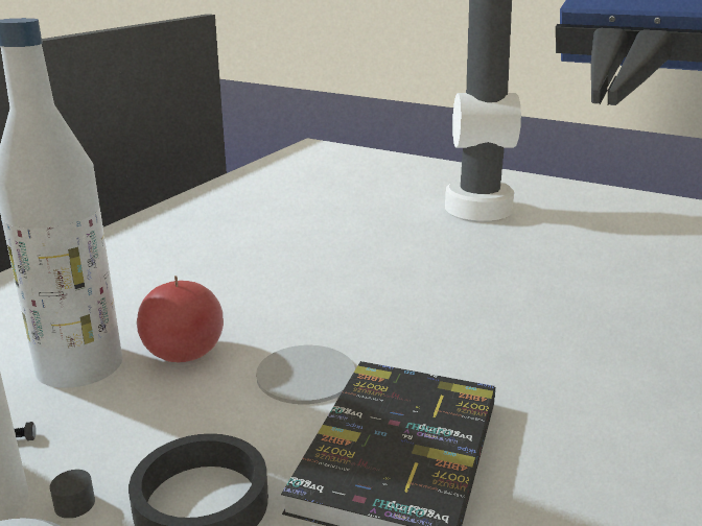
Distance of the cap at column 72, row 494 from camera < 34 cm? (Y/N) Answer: N
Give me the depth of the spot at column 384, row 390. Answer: 60.1 cm
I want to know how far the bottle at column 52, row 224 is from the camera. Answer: 57.4 cm
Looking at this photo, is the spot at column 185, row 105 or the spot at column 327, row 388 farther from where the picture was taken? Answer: the spot at column 185, row 105
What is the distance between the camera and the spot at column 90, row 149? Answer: 118.8 cm
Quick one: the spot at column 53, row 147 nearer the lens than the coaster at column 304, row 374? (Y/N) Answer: Y
